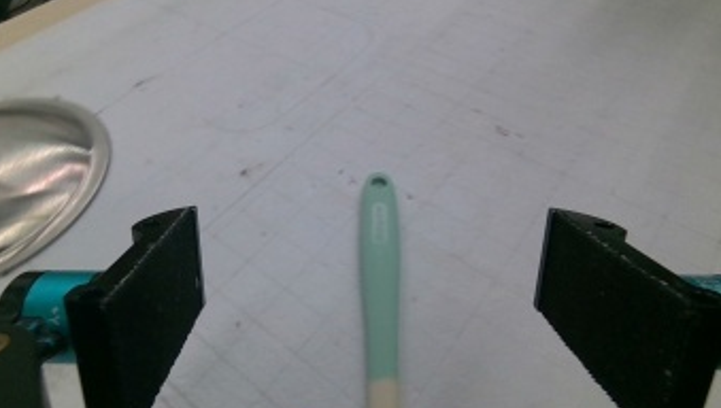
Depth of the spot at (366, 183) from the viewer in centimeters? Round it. It's roughly 24 centimetres from the lens.
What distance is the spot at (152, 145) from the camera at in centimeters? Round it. Estimated at 26 centimetres.
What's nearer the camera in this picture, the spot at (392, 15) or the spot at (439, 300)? The spot at (439, 300) is closer to the camera.
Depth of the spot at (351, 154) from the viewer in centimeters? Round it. Roughly 26 centimetres from the viewpoint.
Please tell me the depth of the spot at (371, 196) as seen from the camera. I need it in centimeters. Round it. It's 24 centimetres away.
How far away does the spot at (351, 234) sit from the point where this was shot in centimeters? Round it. Somewhere near 22 centimetres.
